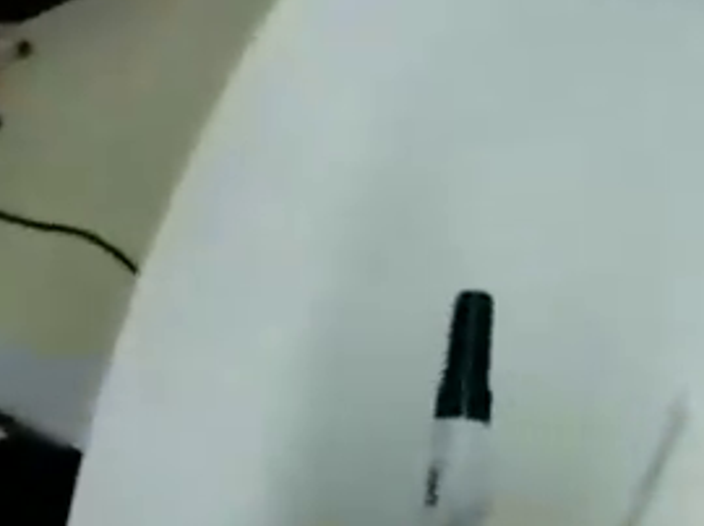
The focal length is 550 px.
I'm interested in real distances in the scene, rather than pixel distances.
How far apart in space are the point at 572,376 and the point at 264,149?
0.121 metres

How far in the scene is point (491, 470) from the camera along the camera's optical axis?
4.89 inches

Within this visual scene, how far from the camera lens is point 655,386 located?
12.4cm

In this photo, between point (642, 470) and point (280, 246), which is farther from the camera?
point (280, 246)

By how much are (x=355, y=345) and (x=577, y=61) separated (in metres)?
0.128

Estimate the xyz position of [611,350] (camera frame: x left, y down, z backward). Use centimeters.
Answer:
(-6.7, 2.3, -13.1)

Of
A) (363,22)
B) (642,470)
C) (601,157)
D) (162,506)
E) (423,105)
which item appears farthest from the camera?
(363,22)

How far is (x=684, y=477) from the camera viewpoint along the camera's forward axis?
0.358 ft

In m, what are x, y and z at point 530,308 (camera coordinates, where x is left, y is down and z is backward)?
(-0.047, 0.012, -0.141)

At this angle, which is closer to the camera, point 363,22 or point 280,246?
point 280,246

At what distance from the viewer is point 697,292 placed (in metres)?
0.133

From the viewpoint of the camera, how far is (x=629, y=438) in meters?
0.120

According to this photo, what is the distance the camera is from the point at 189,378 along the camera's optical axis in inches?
5.95

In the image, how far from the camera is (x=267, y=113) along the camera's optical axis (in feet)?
0.624

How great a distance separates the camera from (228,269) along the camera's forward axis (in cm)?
16.4

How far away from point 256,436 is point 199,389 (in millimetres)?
22

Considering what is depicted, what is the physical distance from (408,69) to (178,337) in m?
0.118

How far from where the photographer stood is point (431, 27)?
0.197 m

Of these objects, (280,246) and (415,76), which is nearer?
(280,246)

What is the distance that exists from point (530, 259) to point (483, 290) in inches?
0.65

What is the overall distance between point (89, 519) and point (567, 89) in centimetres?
20.5

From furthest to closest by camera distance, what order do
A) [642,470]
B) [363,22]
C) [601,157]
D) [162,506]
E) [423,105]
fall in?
[363,22] → [423,105] → [601,157] → [162,506] → [642,470]

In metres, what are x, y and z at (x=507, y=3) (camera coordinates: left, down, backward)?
(-0.057, -0.105, -0.198)
